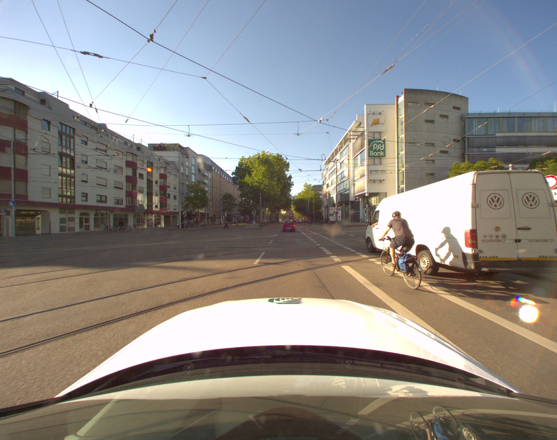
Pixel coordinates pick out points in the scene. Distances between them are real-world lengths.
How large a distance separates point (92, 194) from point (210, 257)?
35.2m

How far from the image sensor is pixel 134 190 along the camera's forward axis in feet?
134

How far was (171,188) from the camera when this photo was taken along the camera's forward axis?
55032 mm

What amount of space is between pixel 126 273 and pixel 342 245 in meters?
10.4

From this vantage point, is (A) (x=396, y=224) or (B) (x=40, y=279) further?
(B) (x=40, y=279)

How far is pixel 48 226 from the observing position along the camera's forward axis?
2612cm

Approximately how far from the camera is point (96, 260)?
8340 millimetres

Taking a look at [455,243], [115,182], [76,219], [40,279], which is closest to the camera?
[455,243]

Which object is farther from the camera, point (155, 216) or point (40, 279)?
point (155, 216)

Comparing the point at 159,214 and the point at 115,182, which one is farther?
the point at 159,214

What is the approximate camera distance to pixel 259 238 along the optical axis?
1784 cm

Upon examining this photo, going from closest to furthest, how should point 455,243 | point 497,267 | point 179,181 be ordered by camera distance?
1. point 497,267
2. point 455,243
3. point 179,181

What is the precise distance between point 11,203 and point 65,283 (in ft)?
91.2

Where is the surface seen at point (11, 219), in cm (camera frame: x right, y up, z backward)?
(-2911, -12, -2241)

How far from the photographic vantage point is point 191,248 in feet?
37.6

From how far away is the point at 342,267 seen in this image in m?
6.77

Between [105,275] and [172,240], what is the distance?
11.5m

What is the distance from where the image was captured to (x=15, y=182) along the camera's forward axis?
72.7ft

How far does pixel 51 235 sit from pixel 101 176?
1397 centimetres

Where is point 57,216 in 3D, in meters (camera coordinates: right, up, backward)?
(-29.12, 0.31, -26.95)

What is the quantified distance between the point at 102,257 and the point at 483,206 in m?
12.7

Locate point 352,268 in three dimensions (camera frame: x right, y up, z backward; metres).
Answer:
(2.23, -1.56, -6.61)

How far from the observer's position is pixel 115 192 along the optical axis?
3638cm
